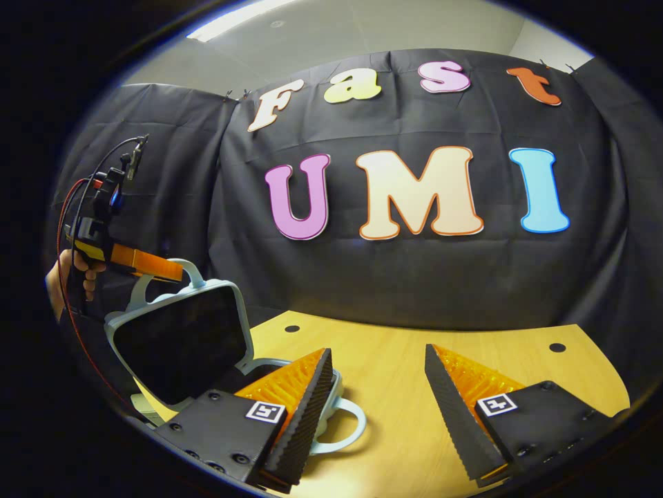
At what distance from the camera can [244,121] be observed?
91.9 centimetres

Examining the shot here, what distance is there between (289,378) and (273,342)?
0.613 m

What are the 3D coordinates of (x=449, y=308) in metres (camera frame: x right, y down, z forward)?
(0.354, 0.209, 0.581)

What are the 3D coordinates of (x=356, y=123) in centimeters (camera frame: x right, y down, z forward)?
(6.3, -50.3, 66.5)

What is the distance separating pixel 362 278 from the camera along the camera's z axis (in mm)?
692

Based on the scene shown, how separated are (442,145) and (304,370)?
71.2cm

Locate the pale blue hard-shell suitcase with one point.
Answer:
[175,339]

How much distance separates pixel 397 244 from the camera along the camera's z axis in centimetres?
62.9

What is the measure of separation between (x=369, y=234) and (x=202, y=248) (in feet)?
2.527

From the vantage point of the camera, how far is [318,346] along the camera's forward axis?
600 millimetres

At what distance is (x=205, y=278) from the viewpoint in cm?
92.0

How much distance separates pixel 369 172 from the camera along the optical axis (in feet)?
2.117

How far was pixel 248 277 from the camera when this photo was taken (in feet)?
3.075

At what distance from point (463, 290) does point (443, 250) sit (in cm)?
15.3

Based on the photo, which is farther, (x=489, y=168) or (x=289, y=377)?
(x=489, y=168)

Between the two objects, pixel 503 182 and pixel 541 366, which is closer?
pixel 541 366

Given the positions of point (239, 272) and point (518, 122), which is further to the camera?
point (239, 272)

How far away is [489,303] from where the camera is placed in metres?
0.518
